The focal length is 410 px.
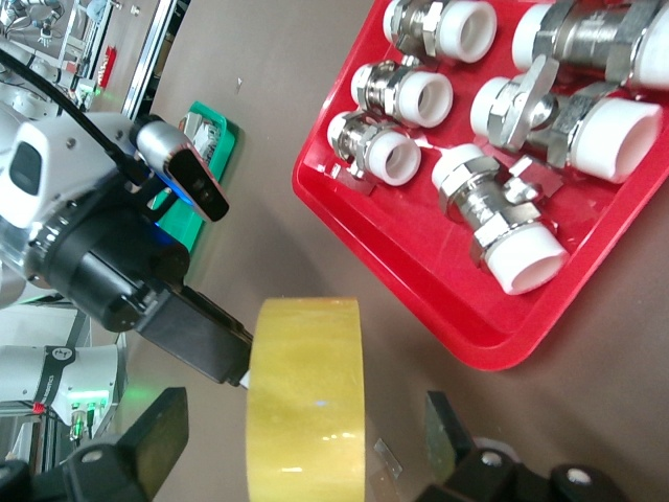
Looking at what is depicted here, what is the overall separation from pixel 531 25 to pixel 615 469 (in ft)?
0.851

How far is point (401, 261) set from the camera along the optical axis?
1.089 feet

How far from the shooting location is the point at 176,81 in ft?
3.753

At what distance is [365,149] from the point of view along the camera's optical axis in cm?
34.2

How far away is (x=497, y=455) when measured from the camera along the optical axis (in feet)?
0.343

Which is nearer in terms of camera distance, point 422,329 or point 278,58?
point 422,329

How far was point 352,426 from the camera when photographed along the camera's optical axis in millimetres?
162

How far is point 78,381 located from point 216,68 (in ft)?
2.437

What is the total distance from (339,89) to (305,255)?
0.606ft

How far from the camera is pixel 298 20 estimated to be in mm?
618

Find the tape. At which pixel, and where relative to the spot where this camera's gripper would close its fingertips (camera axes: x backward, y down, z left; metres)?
[305,397], offset (-0.003, 0.000, 0.002)

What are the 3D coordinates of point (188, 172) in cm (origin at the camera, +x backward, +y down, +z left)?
(-25.8, -5.2, 9.5)

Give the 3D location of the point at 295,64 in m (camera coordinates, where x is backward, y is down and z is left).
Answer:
(-0.591, -0.276, 0.061)

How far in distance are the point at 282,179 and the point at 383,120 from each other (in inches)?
8.58

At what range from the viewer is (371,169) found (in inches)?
13.61

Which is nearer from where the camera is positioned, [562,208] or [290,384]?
[290,384]

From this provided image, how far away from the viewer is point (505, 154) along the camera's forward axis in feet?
0.909

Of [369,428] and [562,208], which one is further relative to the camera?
[369,428]
